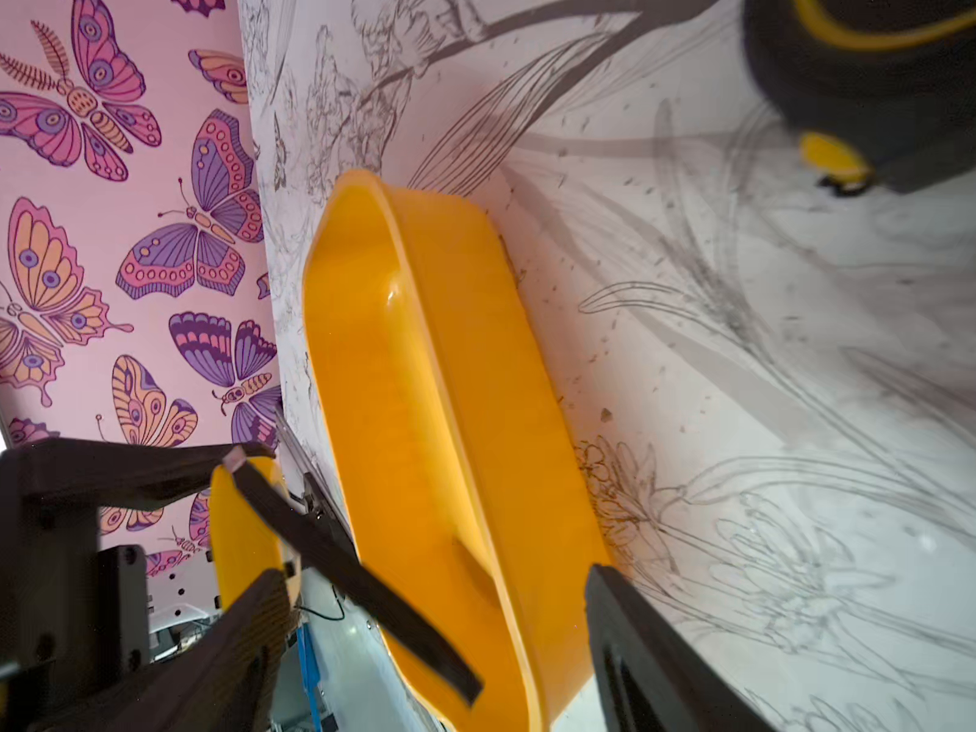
the black tape measure side relative to gripper (left/right) - right
fingers to the black tape measure forward along the tool axis - 0.6 inches
vertical aim offset for the black tape measure, gripper frame - 3.8 inches up
